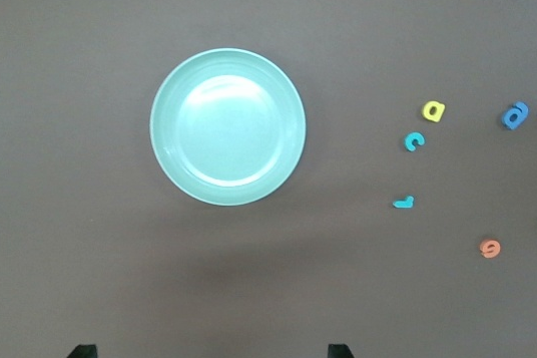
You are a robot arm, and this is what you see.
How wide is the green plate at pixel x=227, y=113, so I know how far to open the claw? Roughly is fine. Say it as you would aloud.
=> eight inches
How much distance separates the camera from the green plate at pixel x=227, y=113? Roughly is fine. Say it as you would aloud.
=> twenty inches
